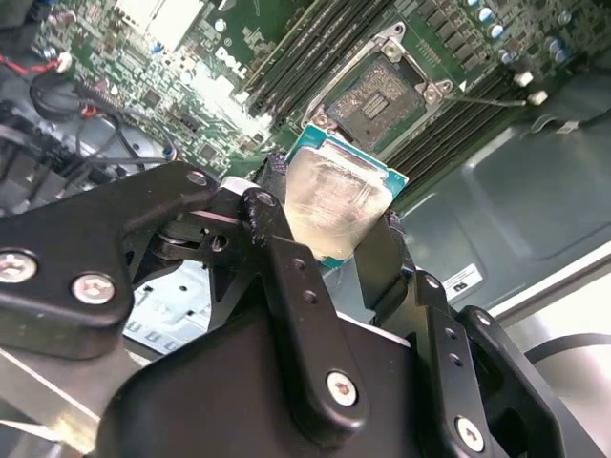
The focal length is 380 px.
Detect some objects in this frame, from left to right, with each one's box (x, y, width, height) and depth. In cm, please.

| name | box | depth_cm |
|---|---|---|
| green motherboard | [37, 0, 574, 177] | 28.5 |
| black RAM slot | [246, 0, 101, 94] | 26.0 |
| black RAM slot | [263, 1, 104, 112] | 26.9 |
| black RAM slot | [275, 0, 116, 127] | 27.0 |
| metal CPU socket | [327, 56, 98, 97] | 28.5 |

